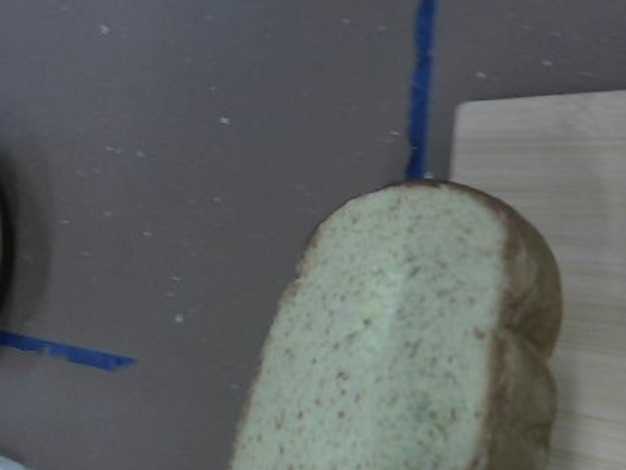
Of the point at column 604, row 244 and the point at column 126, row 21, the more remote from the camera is the point at column 126, row 21.
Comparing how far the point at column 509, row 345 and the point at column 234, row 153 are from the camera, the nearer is the point at column 509, row 345.
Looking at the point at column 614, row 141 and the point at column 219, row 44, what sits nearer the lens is the point at column 614, row 141.
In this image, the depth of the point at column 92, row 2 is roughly 47.3cm.
